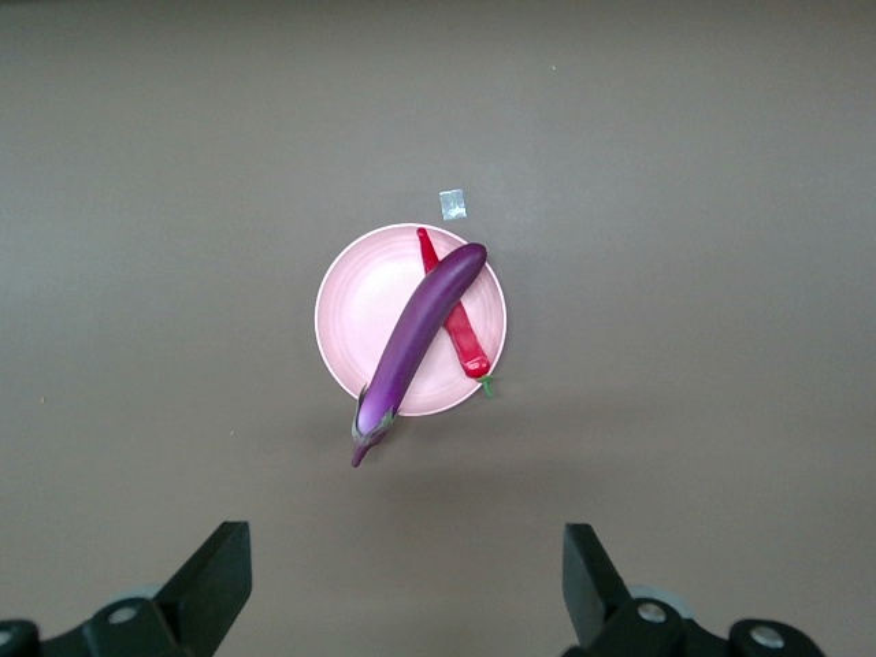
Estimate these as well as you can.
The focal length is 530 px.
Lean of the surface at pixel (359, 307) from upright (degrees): 83
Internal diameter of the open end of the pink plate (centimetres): 18.5
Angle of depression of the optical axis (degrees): 85
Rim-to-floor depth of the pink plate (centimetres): 2.0
